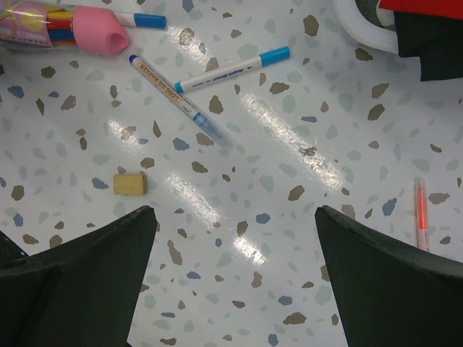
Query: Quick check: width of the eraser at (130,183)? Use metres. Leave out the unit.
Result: 0.024
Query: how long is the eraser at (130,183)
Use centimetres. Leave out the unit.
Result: 3.6
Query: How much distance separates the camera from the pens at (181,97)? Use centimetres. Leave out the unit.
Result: 29.6
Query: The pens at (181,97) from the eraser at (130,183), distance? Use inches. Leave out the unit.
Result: 4.2
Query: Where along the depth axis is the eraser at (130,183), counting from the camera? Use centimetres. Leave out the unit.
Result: 30.5
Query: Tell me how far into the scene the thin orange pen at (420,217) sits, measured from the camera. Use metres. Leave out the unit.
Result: 0.304
